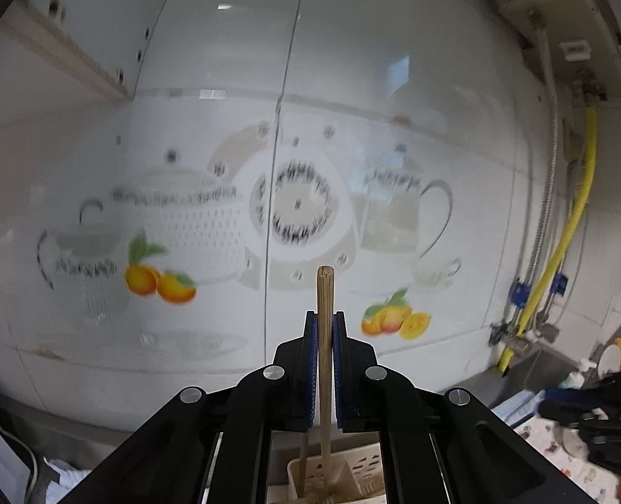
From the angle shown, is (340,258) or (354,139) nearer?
(354,139)

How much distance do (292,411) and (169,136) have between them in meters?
0.20

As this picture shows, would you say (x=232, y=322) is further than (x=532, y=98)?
No

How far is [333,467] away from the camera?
22.9 centimetres

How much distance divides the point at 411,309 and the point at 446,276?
60 millimetres

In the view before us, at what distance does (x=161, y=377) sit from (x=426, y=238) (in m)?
0.31

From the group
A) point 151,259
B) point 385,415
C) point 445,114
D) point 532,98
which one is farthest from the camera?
point 532,98

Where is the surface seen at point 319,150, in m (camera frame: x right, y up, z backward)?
(0.007, 0.084, -0.212)

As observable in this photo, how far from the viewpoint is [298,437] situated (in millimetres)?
277

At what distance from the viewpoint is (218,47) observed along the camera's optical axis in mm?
163

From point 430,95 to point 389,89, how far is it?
0.05 metres

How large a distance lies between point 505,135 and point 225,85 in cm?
34.7

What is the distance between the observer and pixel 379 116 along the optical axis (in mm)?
218

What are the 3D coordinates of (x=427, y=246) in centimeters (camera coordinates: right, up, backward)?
(12.5, 0.5, -27.2)

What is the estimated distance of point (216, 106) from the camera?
7.03 inches

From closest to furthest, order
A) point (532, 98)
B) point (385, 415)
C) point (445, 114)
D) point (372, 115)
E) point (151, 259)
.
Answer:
1. point (385, 415)
2. point (151, 259)
3. point (372, 115)
4. point (445, 114)
5. point (532, 98)

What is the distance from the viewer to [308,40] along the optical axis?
18.1 centimetres

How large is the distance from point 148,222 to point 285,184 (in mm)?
116

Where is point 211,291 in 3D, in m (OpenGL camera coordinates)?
(-0.084, -0.033, -0.216)

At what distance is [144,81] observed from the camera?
0.15m

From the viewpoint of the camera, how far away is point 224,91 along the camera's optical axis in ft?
0.58

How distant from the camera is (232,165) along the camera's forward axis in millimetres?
196

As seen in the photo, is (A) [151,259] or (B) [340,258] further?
(B) [340,258]
